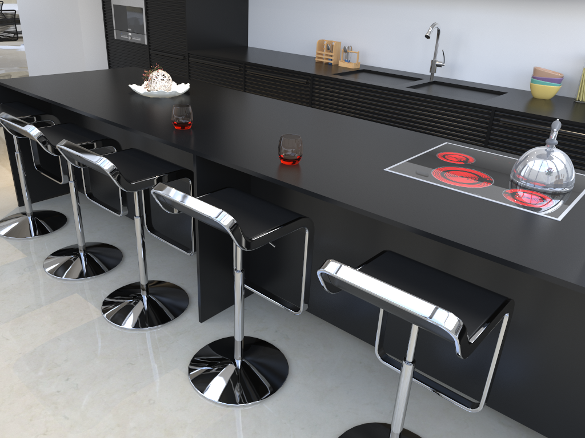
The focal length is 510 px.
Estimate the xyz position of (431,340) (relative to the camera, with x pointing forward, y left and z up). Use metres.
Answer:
(1.97, -0.54, -0.48)

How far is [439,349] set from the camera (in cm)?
196

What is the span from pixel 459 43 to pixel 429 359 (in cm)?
286

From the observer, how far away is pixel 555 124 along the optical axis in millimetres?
1802

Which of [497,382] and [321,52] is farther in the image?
[321,52]

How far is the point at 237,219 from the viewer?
175cm

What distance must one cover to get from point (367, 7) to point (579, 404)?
367 centimetres

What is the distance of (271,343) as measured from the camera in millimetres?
2309

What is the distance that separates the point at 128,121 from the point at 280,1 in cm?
312

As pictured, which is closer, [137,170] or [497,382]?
[497,382]

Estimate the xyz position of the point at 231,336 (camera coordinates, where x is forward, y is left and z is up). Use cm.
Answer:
(231, 28, -54)

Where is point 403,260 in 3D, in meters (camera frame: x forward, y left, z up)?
(1.54, -0.34, -0.13)

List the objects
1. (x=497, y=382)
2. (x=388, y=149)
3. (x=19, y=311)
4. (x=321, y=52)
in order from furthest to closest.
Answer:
(x=321, y=52), (x=19, y=311), (x=388, y=149), (x=497, y=382)

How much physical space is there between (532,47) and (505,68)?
0.74 ft

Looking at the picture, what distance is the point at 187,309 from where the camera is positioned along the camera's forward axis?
2.51 metres

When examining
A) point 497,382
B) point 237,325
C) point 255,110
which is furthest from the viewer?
point 255,110

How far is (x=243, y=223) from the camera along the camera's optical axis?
173 cm

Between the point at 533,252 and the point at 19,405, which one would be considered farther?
the point at 19,405

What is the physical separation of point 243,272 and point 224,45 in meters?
3.81

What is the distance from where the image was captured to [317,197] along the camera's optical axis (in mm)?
1702

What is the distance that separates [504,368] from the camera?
5.93 ft

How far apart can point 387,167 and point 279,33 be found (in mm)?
3563

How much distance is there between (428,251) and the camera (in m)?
1.86
